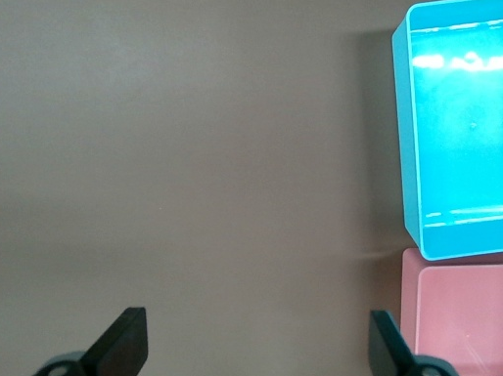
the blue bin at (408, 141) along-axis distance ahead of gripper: 0.35 m.
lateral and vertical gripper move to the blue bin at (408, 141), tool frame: 0.18 m right and 0.07 m up.
